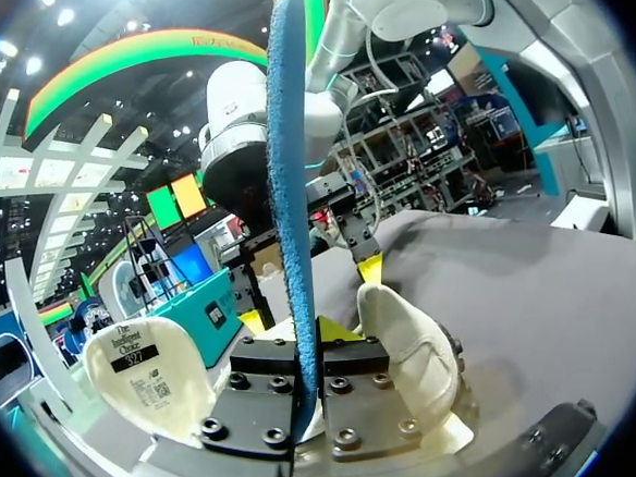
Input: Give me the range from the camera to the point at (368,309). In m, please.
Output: 0.123 metres.
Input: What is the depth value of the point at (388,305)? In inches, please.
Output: 4.5 inches.
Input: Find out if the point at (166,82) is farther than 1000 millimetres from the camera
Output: Yes.
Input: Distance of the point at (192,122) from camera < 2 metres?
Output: No.
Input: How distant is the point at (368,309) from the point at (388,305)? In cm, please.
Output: 1.3 centimetres.
